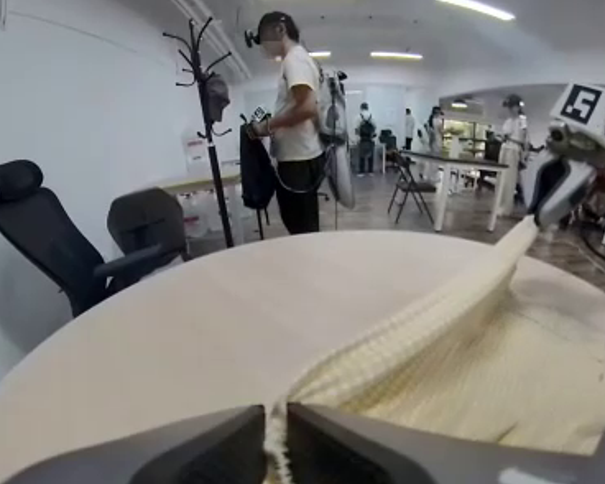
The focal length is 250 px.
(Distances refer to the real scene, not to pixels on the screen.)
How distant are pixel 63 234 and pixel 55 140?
81.1 centimetres

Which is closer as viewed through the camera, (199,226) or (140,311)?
(140,311)

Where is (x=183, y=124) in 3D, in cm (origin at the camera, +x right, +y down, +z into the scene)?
(-149.1, -158.8, 293.1)

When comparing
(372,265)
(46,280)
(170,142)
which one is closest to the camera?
(372,265)

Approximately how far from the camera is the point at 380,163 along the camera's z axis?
542.0 cm

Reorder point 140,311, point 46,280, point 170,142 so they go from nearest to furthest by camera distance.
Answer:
point 140,311 < point 46,280 < point 170,142

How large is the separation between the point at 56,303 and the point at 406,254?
161.9 centimetres

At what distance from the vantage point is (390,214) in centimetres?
322.6

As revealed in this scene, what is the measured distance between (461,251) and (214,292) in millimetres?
428

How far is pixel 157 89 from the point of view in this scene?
7.392 ft

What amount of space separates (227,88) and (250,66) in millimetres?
4463

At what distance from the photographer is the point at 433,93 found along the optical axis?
202.31 inches

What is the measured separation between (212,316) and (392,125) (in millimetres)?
6083

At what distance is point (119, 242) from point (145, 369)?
1.240m

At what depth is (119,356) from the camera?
212 millimetres

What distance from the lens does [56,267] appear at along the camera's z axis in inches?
23.48

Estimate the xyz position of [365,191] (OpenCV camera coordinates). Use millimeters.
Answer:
(1085, -869, 4296)

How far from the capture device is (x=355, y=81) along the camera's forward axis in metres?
4.987

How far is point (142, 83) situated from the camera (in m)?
1.966

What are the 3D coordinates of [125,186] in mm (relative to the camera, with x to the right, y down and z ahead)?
(-1409, -502, 1728)

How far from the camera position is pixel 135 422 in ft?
0.468

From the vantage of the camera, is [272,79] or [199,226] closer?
[199,226]

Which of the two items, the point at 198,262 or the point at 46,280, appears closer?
the point at 198,262
